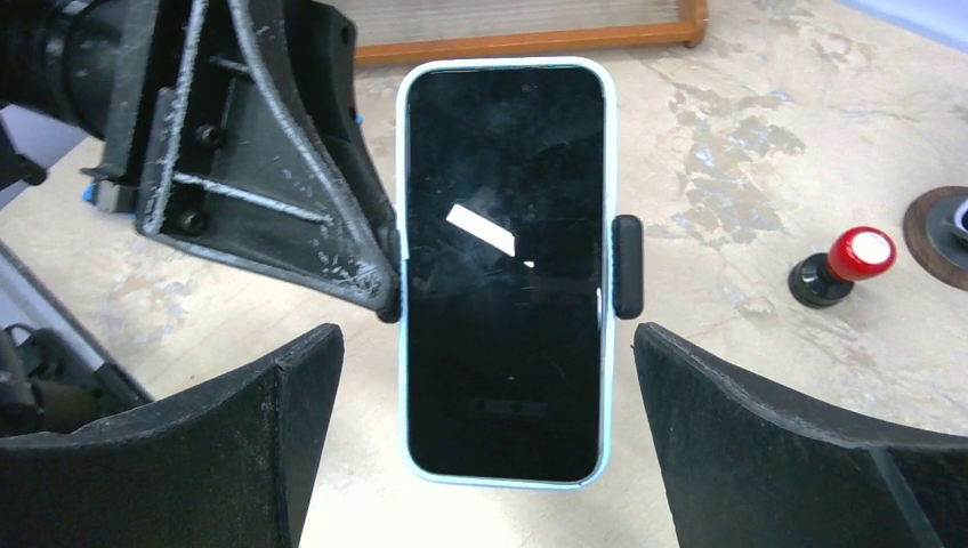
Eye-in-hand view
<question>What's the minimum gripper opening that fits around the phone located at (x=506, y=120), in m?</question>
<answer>0.074</answer>
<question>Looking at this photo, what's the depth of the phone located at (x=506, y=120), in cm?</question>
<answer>17.4</answer>
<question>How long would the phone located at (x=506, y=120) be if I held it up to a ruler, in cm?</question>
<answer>15.2</answer>
